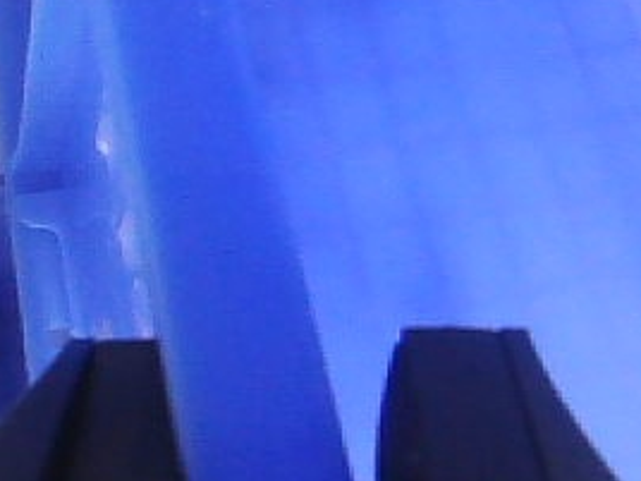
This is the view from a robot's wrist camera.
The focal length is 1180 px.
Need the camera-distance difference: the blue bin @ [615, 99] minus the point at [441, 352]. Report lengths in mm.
Roughly 222mm.

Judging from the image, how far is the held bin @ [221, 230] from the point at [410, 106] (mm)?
Roughly 223mm.

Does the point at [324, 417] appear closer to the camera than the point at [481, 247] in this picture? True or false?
True.

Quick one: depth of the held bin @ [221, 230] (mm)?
Roughly 103mm.

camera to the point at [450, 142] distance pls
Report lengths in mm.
Roughly 309mm.

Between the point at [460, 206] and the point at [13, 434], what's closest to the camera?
The point at [13, 434].

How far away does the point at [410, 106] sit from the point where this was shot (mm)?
Roughly 321mm.

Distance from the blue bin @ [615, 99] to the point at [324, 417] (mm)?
Roughly 237mm.

